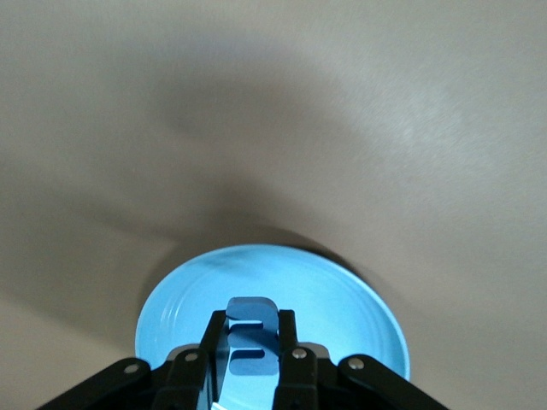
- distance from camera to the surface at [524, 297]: 218 mm
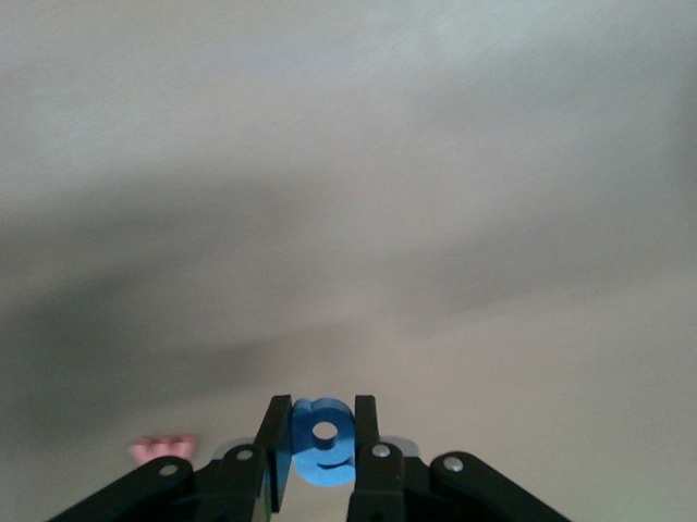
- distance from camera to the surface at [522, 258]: 253 mm
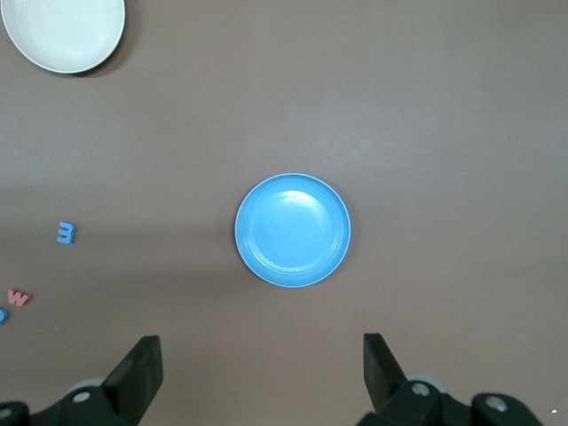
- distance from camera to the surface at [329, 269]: 591 mm
